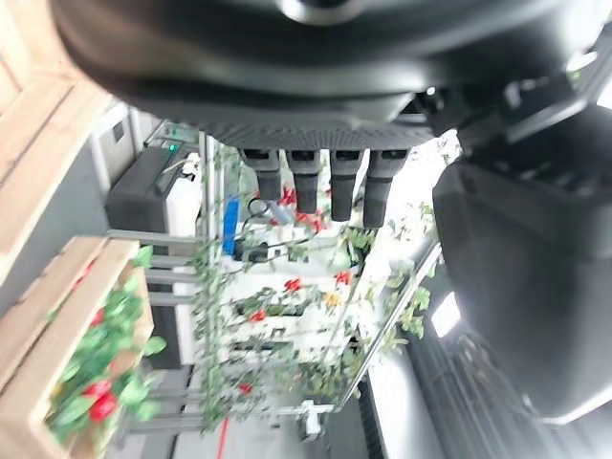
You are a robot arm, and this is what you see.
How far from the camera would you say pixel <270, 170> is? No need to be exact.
146 millimeters
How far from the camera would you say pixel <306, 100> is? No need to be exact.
57 millimeters
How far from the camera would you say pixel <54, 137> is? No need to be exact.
431 millimeters
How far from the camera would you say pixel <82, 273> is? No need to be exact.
620 millimeters
